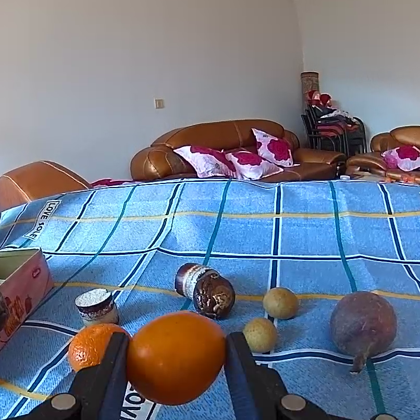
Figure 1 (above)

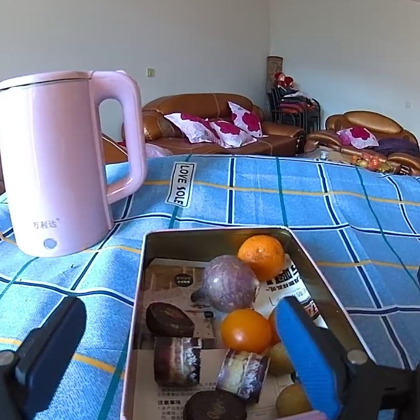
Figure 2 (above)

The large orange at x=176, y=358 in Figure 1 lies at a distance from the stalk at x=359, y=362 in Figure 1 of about 0.14 m.
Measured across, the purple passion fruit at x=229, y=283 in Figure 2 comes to 0.05 m.
